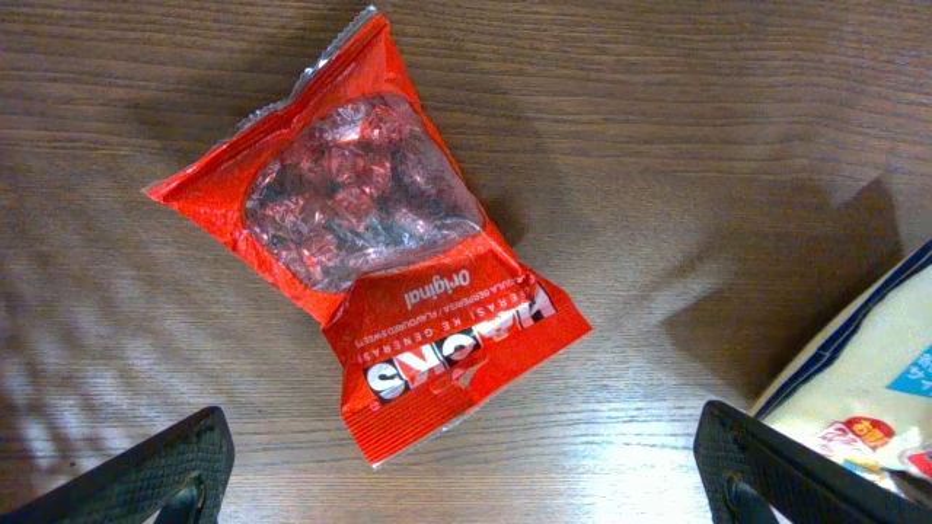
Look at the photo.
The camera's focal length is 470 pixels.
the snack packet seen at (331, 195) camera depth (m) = 0.18
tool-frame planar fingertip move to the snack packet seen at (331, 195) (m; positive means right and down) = [-0.05, -0.02]
